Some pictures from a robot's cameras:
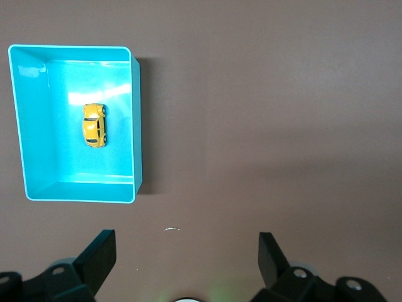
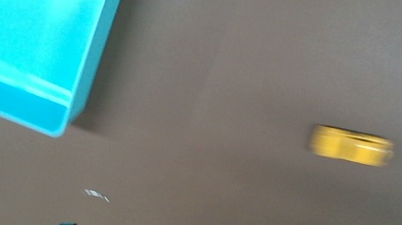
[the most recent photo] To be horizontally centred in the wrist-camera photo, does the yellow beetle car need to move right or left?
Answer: left
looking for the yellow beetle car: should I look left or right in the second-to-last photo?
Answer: left
